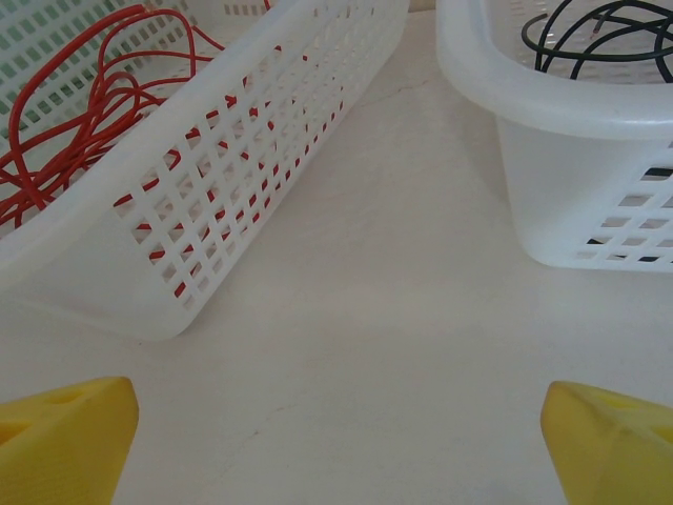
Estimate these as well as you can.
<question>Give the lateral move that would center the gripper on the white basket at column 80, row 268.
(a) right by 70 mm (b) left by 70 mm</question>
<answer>b</answer>
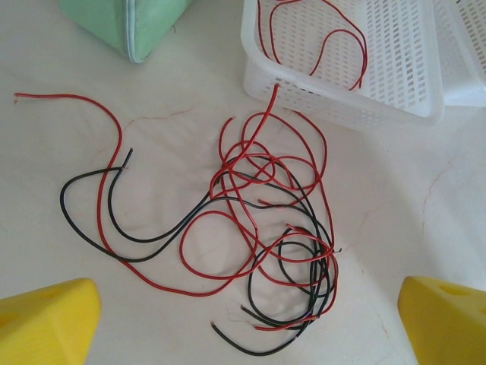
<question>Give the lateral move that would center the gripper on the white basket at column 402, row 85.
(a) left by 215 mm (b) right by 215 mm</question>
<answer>b</answer>
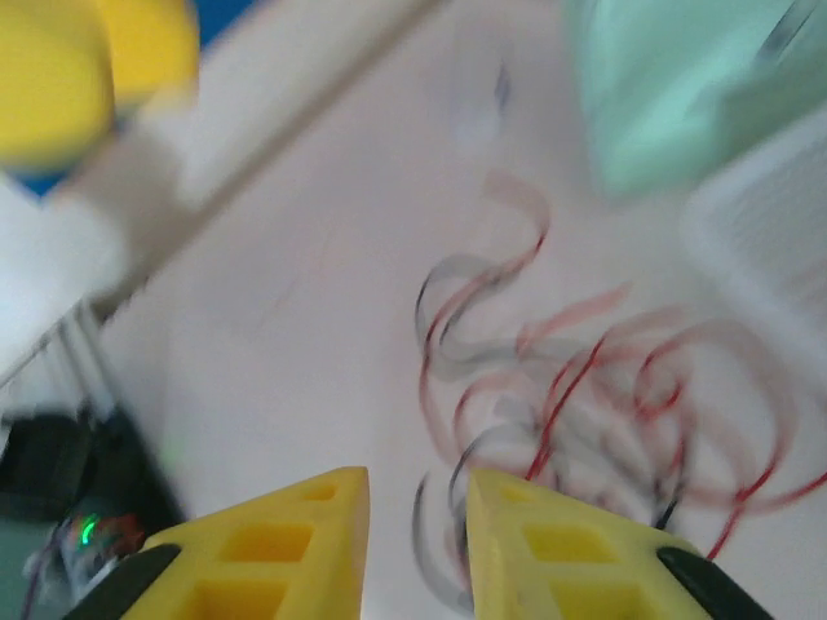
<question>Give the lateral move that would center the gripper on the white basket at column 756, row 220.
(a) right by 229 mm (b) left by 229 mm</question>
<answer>a</answer>
